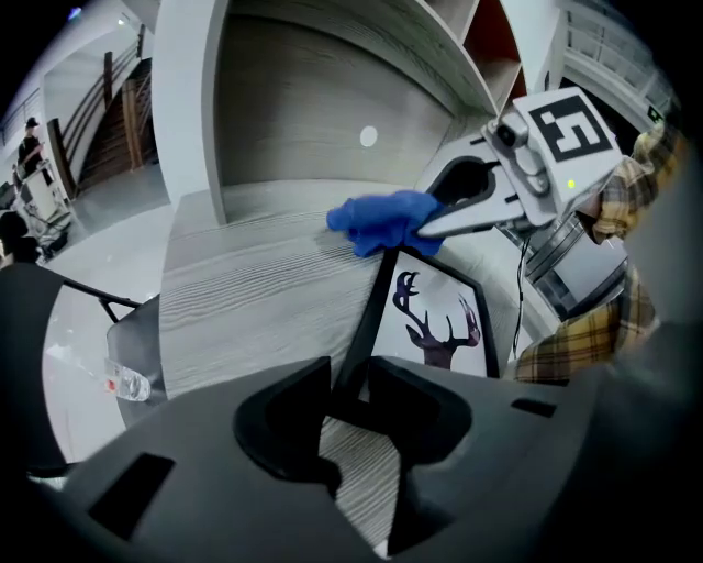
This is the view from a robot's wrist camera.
the depth at the table near [253, 297]?
(1) 6.0 centimetres
(2) 12.8 centimetres
2
Measure the table near [253, 297] to point [248, 179], straight line.
(1) 26.2 centimetres
(2) 40.3 centimetres
(3) 62.1 centimetres
1
Point [274, 255] — depth?
(1) 4.8 centimetres
(2) 8.9 centimetres
(3) 16.2 centimetres
(4) 2.6 centimetres
3
Measure point [477, 217] to point [300, 183], straight line.
(1) 31.2 centimetres
(2) 57.1 centimetres
1
How far do you reckon point [483, 228] is from point [285, 166]?
(1) 12.2 centimetres
(2) 34.0 centimetres
(3) 20.4 centimetres
(4) 56.9 centimetres
2
Tell me how far into the scene point [483, 228] sits, measured from the camera.
(1) 18.3 centimetres
(2) 8.2 centimetres
(3) 27.3 centimetres
(4) 12.2 centimetres
4
Between point [274, 255] and point [413, 240], what's the distance?
(1) 24.0 centimetres
(2) 14.6 centimetres
2
